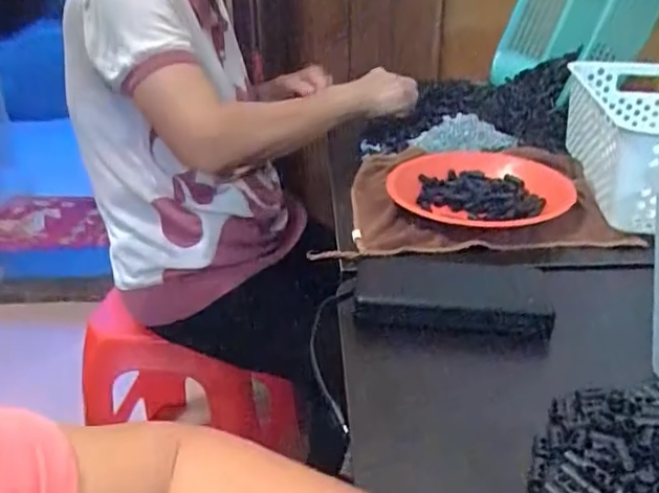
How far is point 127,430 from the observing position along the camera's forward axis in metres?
0.28

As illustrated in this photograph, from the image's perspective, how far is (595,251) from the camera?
0.62 meters

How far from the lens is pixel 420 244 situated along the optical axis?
24.20 inches

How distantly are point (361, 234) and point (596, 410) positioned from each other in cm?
29.8

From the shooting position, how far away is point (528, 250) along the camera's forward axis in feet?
2.03

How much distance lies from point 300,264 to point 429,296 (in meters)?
0.42

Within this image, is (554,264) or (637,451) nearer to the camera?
(637,451)

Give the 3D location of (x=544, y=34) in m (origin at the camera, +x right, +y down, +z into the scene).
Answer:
(0.452, -0.448, 1.308)

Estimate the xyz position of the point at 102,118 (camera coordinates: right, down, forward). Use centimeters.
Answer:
(-30.0, -16.8, 80.5)

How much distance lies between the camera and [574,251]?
620mm

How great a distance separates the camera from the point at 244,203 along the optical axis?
95.6cm

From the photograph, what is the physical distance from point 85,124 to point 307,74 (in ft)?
1.21

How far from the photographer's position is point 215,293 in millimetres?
919

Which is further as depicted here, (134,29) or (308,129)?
(308,129)

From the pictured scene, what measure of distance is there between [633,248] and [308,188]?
539 mm

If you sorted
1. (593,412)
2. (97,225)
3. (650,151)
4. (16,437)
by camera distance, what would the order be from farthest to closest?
(97,225) → (650,151) → (593,412) → (16,437)

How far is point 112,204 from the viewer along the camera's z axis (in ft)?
2.96

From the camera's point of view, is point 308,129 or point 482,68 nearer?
point 308,129

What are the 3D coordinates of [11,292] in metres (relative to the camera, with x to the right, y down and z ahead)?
(-1.059, 0.153, 2.026)

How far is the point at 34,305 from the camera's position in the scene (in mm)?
2011

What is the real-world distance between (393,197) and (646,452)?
37.5cm

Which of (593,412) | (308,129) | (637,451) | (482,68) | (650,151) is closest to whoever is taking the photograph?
(637,451)

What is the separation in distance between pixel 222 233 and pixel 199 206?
5.9cm
